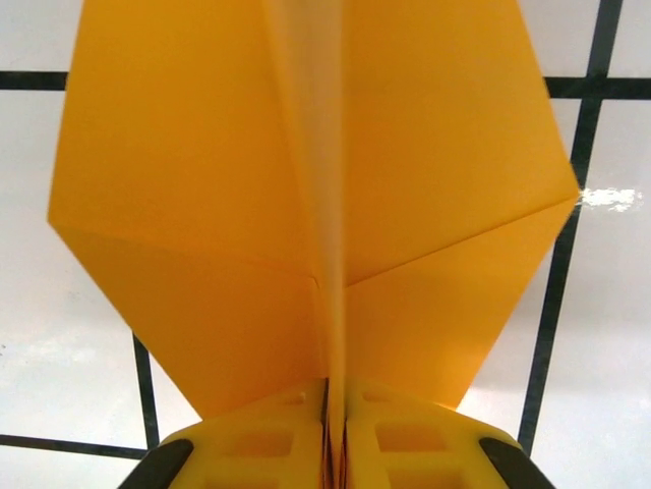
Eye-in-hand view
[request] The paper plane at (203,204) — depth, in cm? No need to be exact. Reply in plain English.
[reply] I'd say 9 centimeters.
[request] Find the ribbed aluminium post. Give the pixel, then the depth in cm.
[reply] This image doesn't seem to have a ribbed aluminium post in it.
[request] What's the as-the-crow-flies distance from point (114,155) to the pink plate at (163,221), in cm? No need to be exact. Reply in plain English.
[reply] I can't see the pink plate here.
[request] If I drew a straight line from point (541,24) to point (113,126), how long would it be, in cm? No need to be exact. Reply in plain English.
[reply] 9 centimeters
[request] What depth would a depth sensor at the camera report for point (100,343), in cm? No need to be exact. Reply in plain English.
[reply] It's 11 centimeters away.
